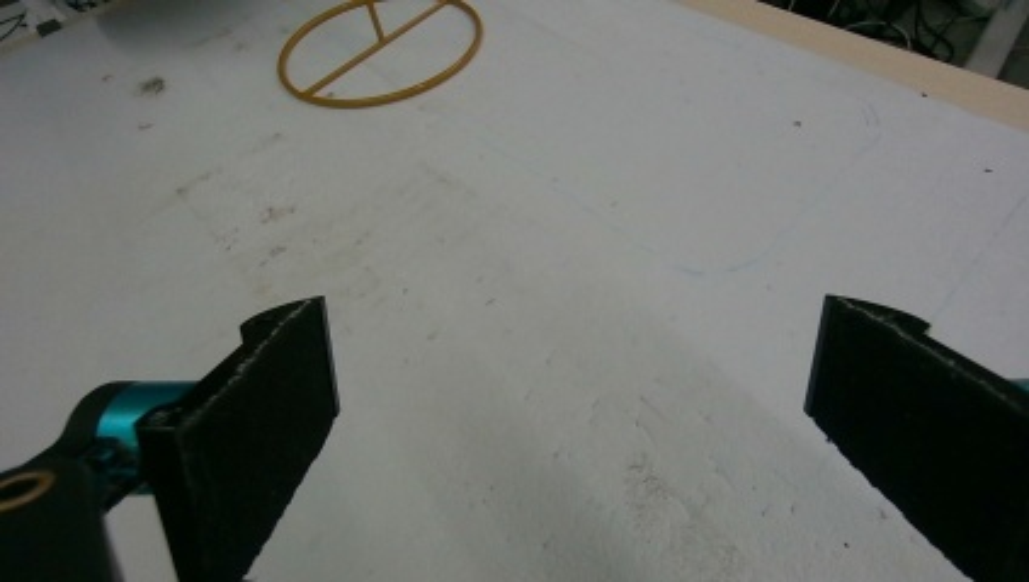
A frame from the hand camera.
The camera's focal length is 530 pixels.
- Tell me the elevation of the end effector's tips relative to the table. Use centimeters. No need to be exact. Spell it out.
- eleven centimetres
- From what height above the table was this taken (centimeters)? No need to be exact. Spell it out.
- twenty centimetres
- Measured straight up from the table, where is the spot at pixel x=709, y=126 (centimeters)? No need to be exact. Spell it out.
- zero centimetres
